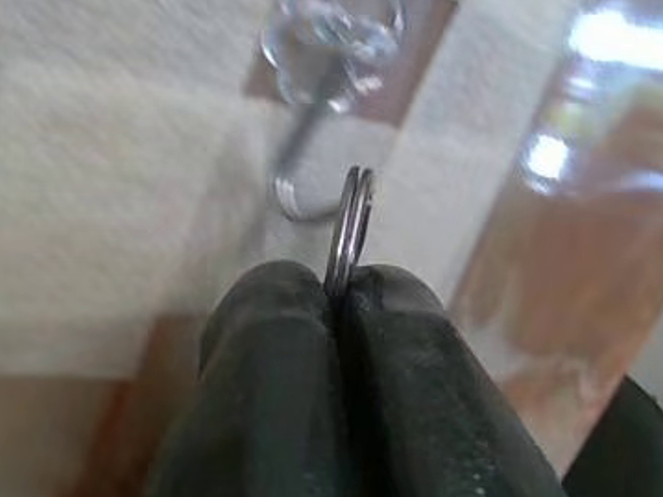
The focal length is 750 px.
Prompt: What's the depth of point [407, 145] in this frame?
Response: about 0.122 metres

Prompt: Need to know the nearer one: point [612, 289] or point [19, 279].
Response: point [19, 279]

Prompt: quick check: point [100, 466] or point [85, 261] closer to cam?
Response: point [85, 261]

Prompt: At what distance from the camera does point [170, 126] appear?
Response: about 0.092 metres

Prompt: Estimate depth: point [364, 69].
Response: about 0.109 metres

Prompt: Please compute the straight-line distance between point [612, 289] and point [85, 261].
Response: about 0.153 metres

